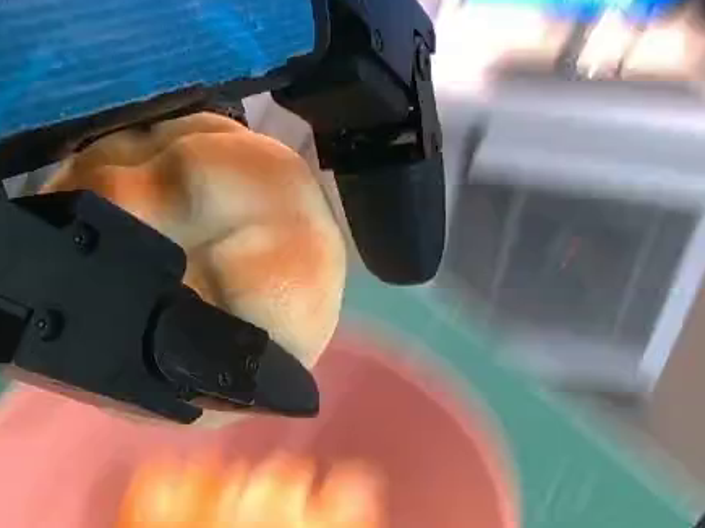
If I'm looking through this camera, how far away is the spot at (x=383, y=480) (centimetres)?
approximately 27.0 cm
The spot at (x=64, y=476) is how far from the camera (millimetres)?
approximately 231 mm
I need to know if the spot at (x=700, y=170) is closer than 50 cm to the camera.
no
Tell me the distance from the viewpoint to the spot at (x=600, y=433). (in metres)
approximately 0.420 m
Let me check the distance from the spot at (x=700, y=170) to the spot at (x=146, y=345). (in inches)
approximately 41.9 in
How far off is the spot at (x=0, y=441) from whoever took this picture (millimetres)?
approximately 208 mm
